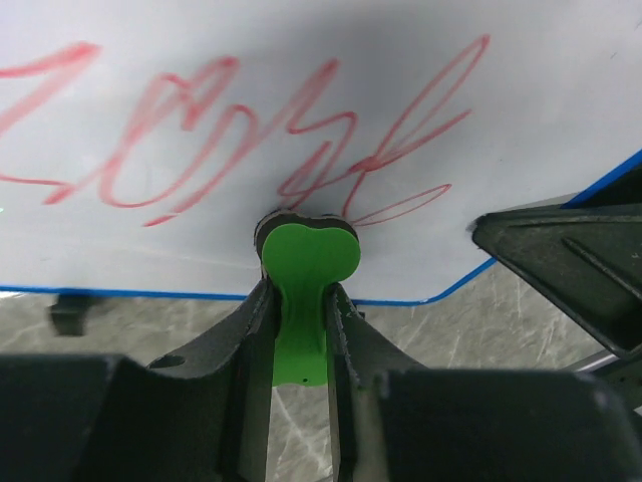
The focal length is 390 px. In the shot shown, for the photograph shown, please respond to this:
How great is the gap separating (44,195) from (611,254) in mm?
220

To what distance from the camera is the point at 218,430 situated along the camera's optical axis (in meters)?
0.067

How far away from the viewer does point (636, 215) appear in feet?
0.500

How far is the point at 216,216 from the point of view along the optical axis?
15.5 cm

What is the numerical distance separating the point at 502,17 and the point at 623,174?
101 mm

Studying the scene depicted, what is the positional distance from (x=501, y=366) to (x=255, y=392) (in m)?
0.308

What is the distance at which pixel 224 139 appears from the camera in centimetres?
12.6

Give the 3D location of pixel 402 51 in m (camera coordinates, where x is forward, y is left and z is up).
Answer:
(0.106, -0.023, 0.052)

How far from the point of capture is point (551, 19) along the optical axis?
4.04 inches

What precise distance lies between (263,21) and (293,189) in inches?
2.43

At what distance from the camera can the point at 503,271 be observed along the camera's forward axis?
0.305m

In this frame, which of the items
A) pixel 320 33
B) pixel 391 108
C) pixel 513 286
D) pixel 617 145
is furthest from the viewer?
pixel 513 286

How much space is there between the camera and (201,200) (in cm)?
14.6

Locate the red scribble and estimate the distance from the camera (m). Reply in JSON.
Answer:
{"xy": [202, 151], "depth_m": 0.129}

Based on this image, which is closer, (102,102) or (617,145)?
(102,102)

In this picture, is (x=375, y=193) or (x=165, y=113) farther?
(x=375, y=193)

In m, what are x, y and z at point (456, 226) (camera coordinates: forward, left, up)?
(0.178, -0.063, 0.008)

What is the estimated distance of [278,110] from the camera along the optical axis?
0.118 meters
